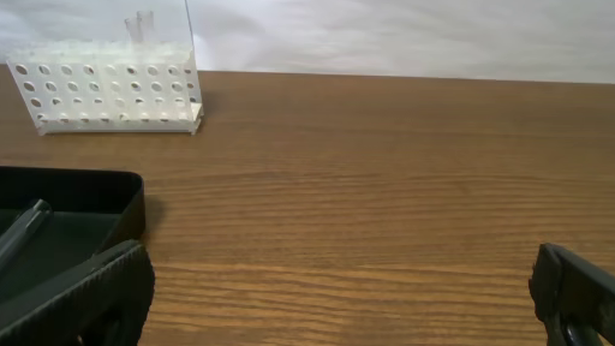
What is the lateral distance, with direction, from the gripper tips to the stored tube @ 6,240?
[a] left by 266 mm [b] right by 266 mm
a
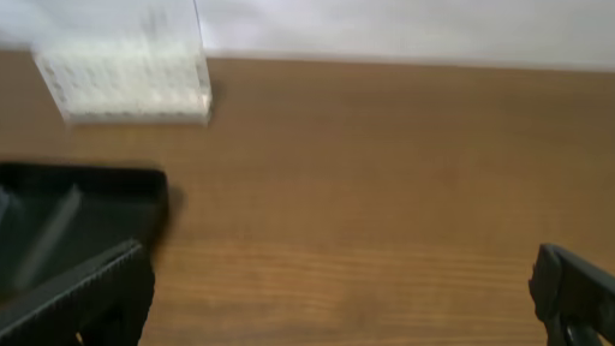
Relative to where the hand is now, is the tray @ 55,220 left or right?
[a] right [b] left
b
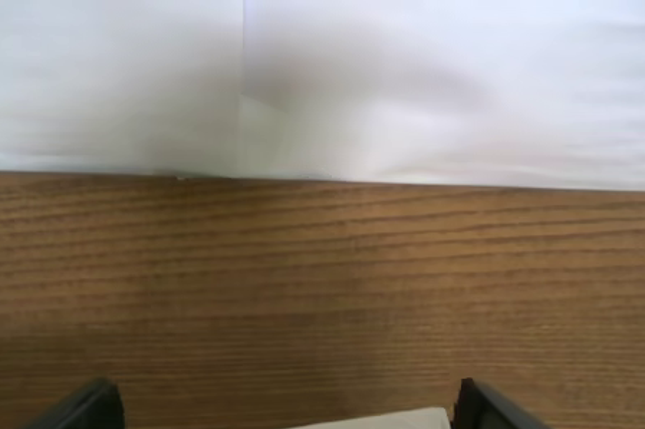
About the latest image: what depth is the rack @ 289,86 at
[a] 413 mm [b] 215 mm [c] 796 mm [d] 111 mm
b
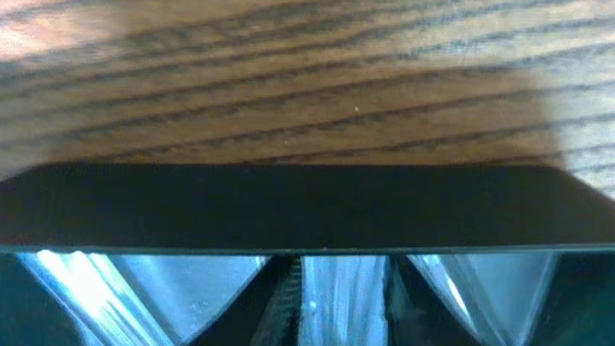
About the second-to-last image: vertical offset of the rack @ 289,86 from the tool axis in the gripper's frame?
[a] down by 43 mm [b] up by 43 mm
b
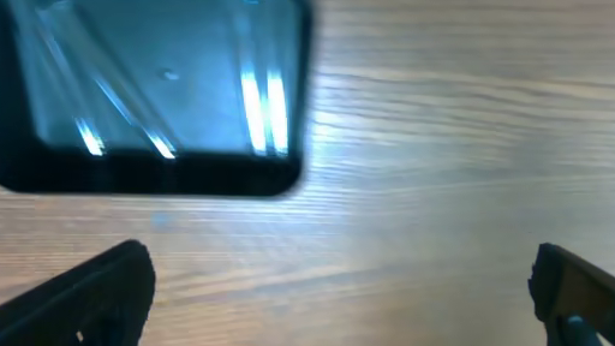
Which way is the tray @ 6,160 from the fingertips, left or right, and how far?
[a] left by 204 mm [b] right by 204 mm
a
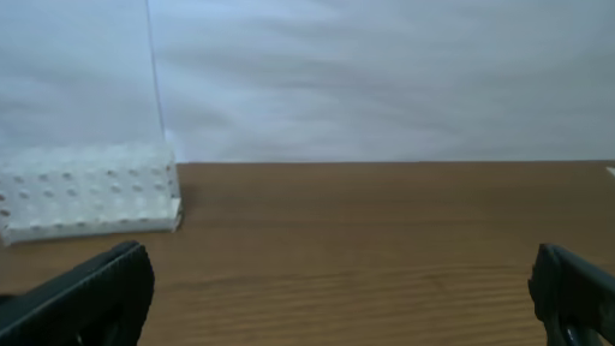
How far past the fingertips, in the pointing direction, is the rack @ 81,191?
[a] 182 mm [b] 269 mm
b
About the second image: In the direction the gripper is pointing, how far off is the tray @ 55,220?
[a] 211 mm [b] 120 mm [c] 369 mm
a
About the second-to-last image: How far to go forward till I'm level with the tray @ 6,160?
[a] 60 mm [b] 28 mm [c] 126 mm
c
